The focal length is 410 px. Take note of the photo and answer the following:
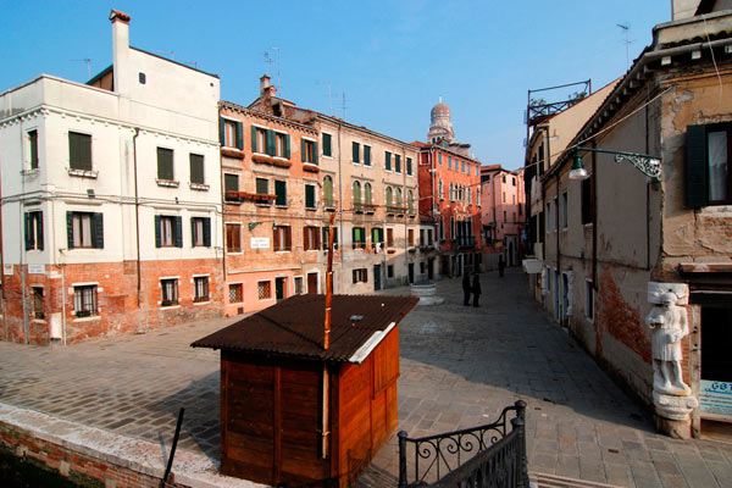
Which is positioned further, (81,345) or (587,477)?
(81,345)

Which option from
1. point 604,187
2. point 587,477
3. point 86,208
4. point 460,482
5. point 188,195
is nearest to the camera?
point 460,482

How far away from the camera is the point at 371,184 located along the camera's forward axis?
31.4 metres

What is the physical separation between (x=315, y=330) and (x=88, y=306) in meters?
14.6

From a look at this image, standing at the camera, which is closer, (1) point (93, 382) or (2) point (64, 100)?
(1) point (93, 382)

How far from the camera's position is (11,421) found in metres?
8.59

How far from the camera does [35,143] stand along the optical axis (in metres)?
15.9

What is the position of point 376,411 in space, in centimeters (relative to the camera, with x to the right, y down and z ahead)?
(17, 275, 668)

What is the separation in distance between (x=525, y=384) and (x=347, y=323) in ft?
19.2

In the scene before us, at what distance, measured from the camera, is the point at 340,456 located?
5.46 m

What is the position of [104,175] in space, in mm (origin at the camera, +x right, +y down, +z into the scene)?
(-10762, -2835, 16719)

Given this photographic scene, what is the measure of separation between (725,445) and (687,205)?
388 centimetres

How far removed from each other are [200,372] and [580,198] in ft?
41.6

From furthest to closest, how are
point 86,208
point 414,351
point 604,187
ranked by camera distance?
point 86,208
point 414,351
point 604,187

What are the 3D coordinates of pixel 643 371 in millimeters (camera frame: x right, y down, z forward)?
(5363, 2463, 7855)

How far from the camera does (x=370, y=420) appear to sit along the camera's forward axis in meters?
6.41

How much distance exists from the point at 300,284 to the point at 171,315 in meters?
8.07

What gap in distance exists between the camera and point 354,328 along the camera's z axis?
5992 millimetres

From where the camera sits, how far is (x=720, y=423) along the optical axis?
264 inches

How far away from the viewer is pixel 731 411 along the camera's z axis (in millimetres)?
6645

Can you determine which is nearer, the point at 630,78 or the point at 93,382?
the point at 630,78

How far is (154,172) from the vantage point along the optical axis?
723 inches

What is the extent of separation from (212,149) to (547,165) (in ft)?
54.4
